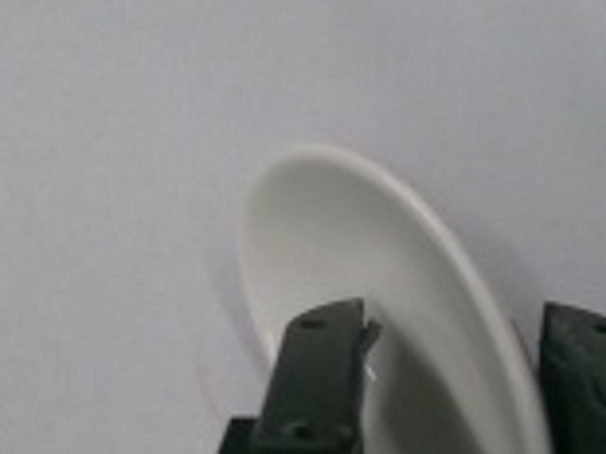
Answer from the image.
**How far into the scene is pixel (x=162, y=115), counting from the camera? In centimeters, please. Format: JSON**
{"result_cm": 14.3}

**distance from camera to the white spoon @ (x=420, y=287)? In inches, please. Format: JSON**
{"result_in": 3.7}

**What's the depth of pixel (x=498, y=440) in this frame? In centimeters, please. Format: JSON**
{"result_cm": 8.4}

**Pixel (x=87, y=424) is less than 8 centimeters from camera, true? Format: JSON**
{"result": false}

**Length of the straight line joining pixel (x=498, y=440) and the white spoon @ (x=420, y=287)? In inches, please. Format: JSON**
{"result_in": 0.8}

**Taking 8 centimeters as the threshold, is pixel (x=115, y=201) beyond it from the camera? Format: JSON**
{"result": true}

